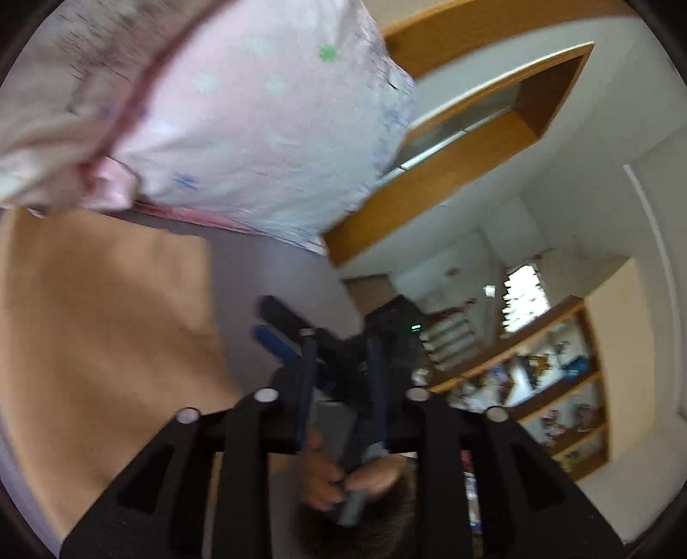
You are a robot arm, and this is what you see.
Find a pillow. Give the pixel, then the depth in centimeters. It may not be in the frame, in which case answer "none".
(240, 128), 19.8 cm
Could you figure out which of the spot at (559, 223) and the spot at (299, 69) is farther away? Use a full sentence.
Of the spot at (559, 223) and the spot at (299, 69), the camera is farther from the spot at (559, 223).
What's the camera depth reading for the spot at (304, 77)? Use a full sentence.
The depth at the spot at (304, 77) is 19.4 cm.
